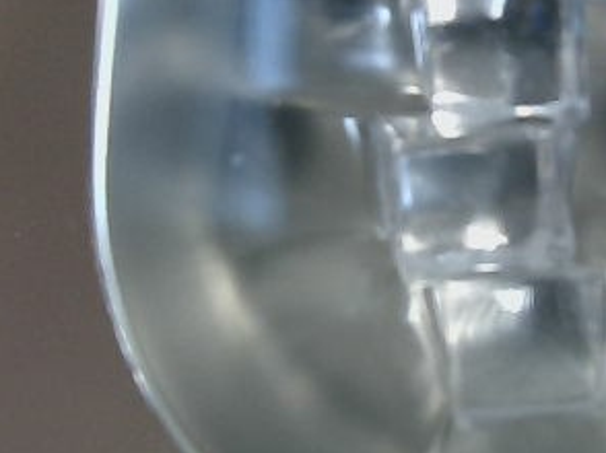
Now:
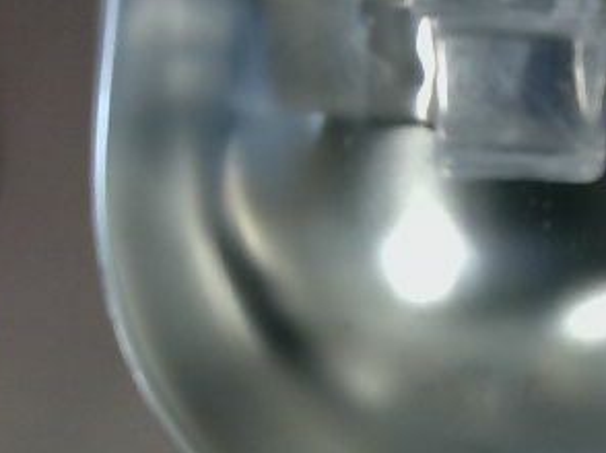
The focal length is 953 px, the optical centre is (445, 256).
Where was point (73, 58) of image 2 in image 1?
out of view
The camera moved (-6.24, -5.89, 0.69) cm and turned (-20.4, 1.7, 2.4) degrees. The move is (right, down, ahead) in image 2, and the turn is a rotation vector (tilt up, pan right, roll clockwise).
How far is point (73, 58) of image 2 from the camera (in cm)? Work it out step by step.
Same point in image 1: out of view, so can't triangulate
Depth ≈ 29.7 cm
